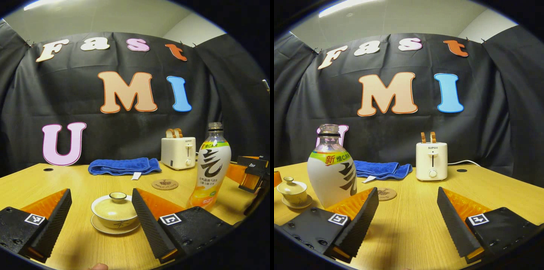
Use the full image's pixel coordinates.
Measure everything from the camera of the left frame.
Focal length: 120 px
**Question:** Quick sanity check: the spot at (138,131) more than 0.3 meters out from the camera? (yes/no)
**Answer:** Yes.

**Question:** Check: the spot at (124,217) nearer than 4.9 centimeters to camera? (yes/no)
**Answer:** No.

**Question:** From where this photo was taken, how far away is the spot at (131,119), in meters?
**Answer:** Around 0.678 meters.

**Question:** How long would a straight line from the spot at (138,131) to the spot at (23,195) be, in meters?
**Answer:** Around 0.628 meters.

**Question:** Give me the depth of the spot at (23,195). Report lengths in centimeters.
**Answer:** Around 17.5 centimeters.

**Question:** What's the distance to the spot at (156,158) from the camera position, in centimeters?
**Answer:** Around 69.7 centimeters.

